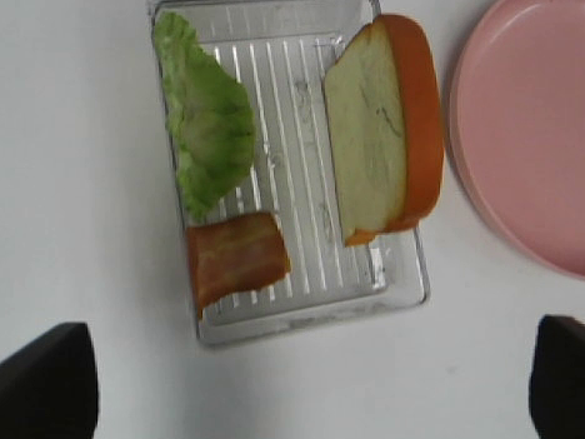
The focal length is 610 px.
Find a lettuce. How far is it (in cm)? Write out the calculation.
Location: (210, 115)
Edge pixels: (191, 25), (224, 193)
Size in pixels = √((224 − 191)² + (193 − 25)²) = 171 px
Physical size ≈ 10.1 cm
Depth = focal length × physical size / size in pixels = 610 × 10.1 / 171 = 36.0 cm
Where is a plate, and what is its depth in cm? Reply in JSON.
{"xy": [583, 93], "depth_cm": 44.4}
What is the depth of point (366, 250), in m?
0.397
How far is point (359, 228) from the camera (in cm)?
35.2
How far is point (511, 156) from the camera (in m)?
0.424
